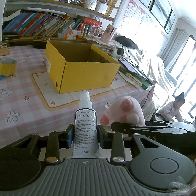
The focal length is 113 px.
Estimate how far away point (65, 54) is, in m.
0.496
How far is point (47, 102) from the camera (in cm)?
32.4
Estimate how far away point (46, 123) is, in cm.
30.0
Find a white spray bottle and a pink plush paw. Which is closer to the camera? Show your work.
White spray bottle: at (85, 129), depth ≈ 12.3 cm
Pink plush paw: at (127, 110), depth ≈ 18.8 cm
Comparison: 12.3 < 18.8
Closer: white spray bottle
